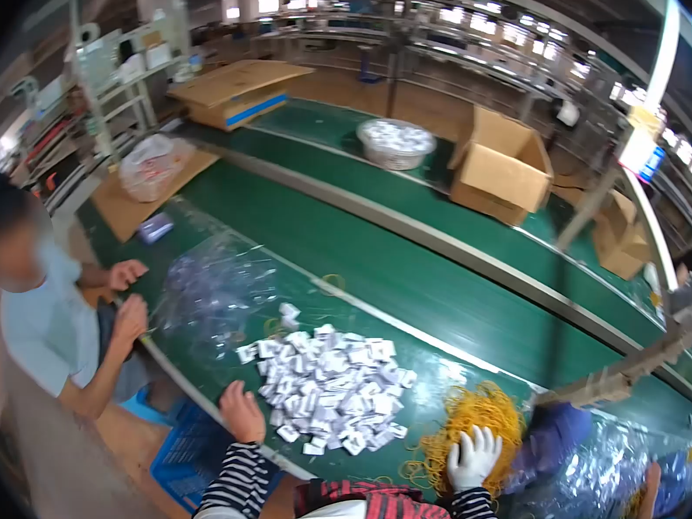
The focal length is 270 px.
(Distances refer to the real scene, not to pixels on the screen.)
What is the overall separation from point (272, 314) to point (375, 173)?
0.719 metres

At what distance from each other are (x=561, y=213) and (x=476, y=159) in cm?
55.3

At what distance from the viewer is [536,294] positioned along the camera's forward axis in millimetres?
613

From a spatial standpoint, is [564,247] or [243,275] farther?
[564,247]

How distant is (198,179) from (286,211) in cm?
47.0

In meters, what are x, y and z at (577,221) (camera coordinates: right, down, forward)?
(0.770, -0.128, 0.639)

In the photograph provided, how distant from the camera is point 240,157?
0.902 m

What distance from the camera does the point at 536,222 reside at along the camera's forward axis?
851 mm

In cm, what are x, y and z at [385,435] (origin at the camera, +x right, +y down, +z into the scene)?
(7.5, 34.9, 44.6)

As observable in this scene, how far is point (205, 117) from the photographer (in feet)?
3.414

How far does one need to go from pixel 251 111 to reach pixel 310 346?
118.4 centimetres

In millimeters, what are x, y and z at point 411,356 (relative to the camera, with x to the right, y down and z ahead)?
(144, 215, 553)

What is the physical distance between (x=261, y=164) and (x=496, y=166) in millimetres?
779

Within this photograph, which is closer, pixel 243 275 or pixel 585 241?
pixel 243 275

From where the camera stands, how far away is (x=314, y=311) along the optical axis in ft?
2.010

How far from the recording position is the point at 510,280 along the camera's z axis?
631 millimetres

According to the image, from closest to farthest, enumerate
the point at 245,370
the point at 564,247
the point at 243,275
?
the point at 245,370 < the point at 243,275 < the point at 564,247

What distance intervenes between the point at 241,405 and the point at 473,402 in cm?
48.1

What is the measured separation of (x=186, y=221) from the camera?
0.768 meters

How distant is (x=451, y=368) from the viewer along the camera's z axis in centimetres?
54.1

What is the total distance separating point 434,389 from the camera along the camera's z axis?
0.511m

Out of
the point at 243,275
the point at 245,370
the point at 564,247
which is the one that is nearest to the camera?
the point at 245,370
